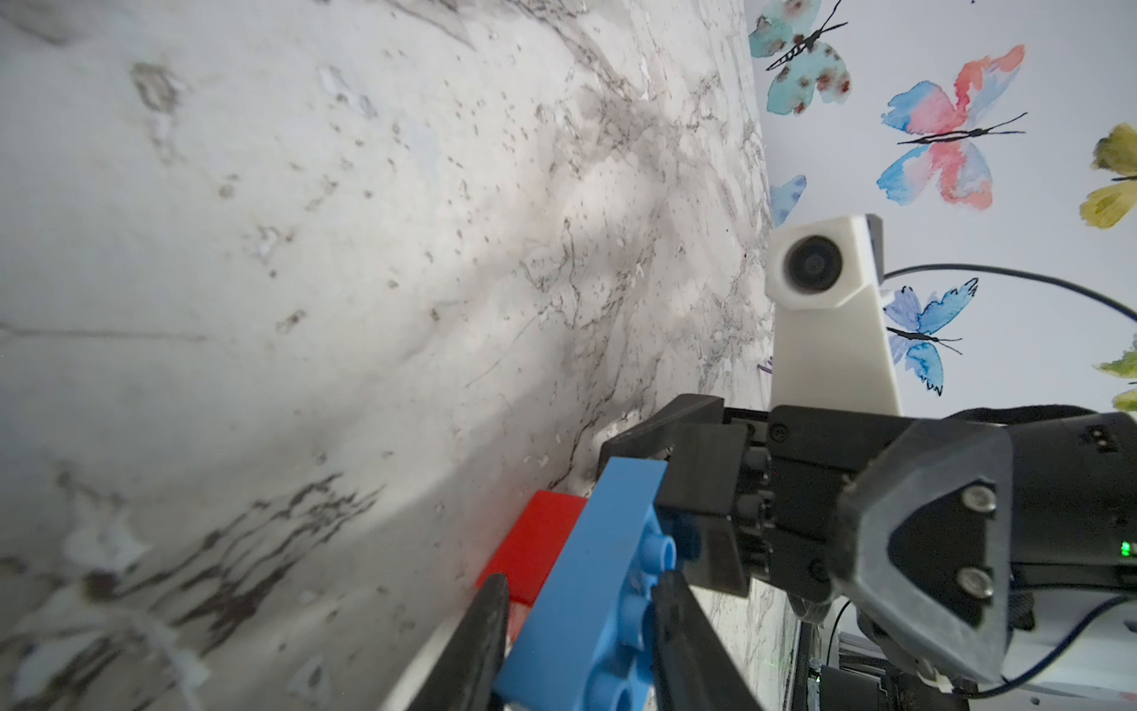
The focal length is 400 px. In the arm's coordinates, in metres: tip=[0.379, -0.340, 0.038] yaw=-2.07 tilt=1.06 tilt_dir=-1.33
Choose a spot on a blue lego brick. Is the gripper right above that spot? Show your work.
Blue lego brick: at (578, 662)
Going straight down, the gripper lands at: (542, 579)
Gap right in the image ≈ -0.016 m (as if seen from straight overhead; perspective puts the point's pixel right of the landing spot)
Gap up in the image ≈ -0.006 m
Image right, in the arm's axes = (cos(yaw), sin(yaw)) = (cos(-2.07), sin(-2.07)) = (-0.479, -0.878)
Image up, in the arm's axes = (-sin(yaw), cos(yaw)) = (0.878, -0.479)
Move = gap right × image right + gap up × image up = -0.016 × (-0.479, -0.878) + (-0.006) × (0.878, -0.479) = (0.002, 0.017) m
Target = tip + move = (0.379, -0.340) + (0.002, 0.017) = (0.381, -0.323) m
Length of the move = √(0.002² + 0.017²) = 0.017 m
Lined up (within 0.02 m)? 0.017 < 0.02, so yes
